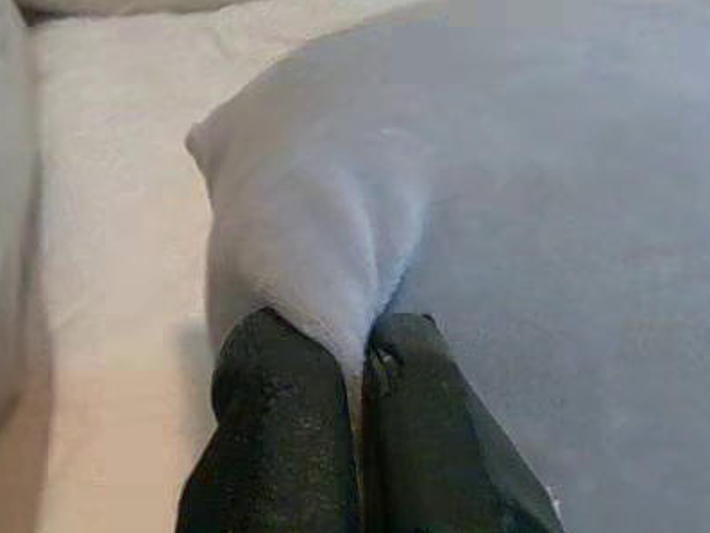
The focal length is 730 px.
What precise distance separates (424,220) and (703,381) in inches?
1.76

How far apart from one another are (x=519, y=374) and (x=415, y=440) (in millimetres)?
42

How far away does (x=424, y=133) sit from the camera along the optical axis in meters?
0.134

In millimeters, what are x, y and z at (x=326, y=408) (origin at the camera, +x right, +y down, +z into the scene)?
(-3, 14, 70)

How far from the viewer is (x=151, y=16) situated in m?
1.066

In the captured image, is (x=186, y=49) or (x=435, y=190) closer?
(x=435, y=190)

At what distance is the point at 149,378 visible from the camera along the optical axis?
43.1 centimetres

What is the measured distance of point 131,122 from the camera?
756mm

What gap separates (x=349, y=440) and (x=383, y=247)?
3.7 centimetres

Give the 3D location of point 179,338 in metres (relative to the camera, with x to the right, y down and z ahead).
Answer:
(-0.112, 0.047, 0.463)

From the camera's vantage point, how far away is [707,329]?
11.1 centimetres

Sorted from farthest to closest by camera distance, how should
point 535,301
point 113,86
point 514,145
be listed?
point 113,86, point 514,145, point 535,301

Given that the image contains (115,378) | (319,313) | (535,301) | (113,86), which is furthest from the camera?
(113,86)

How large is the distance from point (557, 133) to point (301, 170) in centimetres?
5.7

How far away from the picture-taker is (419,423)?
70 mm

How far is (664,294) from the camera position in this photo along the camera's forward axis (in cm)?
11.5

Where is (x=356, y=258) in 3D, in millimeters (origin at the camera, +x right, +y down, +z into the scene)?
(0, -1, 94)

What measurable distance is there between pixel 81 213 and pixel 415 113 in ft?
1.675

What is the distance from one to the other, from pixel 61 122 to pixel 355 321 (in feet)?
2.478

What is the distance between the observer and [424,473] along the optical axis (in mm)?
65

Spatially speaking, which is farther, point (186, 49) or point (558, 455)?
point (186, 49)

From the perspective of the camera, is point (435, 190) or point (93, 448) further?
point (93, 448)

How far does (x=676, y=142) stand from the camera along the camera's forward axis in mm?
144
